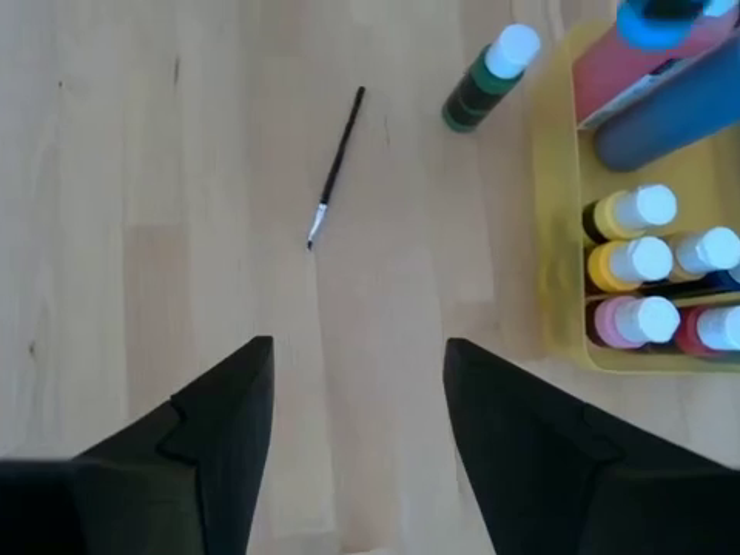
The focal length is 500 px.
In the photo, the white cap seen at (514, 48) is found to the right of the gripper.
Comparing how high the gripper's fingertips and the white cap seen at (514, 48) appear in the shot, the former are lower.
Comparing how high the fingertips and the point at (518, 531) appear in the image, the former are higher.
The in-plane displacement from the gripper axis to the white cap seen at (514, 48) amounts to 11 cm right and 8 cm up.
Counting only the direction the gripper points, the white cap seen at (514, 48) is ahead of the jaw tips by 25 cm.
